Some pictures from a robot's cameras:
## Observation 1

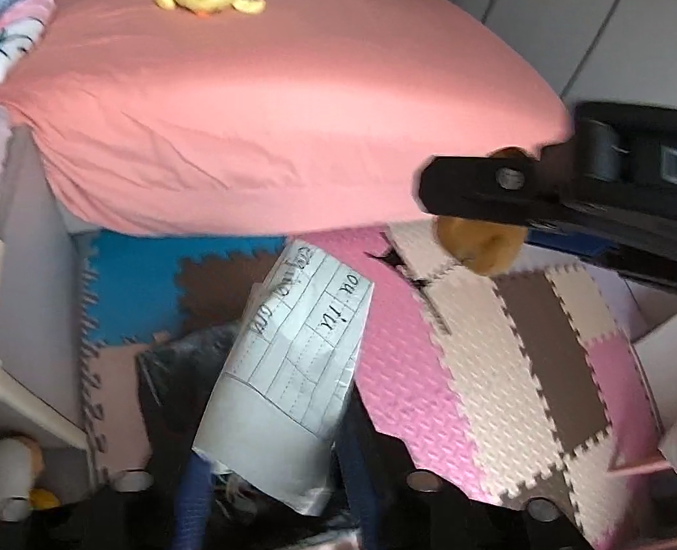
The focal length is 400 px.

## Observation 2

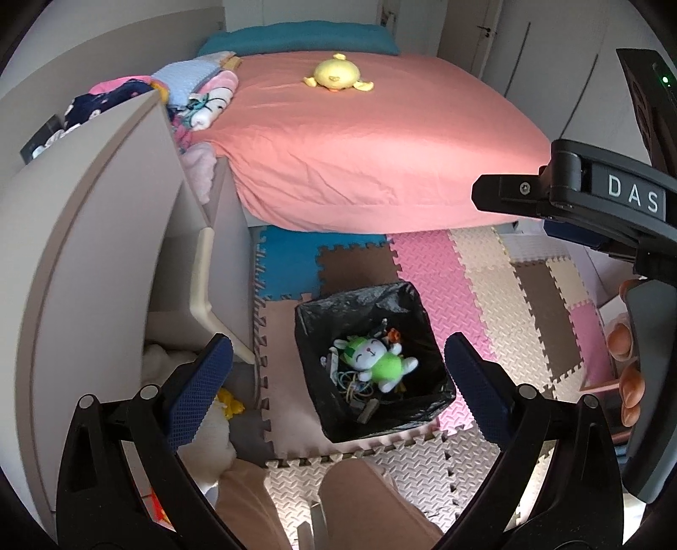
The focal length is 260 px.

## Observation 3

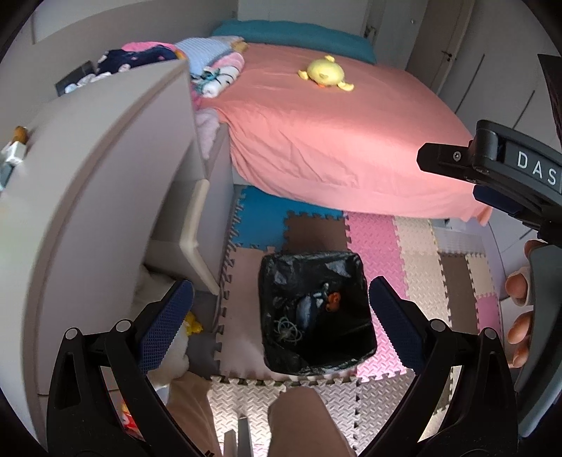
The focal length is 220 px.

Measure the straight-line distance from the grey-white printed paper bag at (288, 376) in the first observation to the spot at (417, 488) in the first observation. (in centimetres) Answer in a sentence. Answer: I get 4cm.
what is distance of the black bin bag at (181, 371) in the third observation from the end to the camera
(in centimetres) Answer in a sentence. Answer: It's about 59cm away.
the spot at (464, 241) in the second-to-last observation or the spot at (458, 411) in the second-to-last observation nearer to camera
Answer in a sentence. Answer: The nearer one is the spot at (458, 411) in the second-to-last observation.
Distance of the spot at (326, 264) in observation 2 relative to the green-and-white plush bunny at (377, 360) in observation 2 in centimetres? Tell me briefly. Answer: Around 41cm.
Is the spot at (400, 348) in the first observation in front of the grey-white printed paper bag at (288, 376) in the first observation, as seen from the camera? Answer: No.
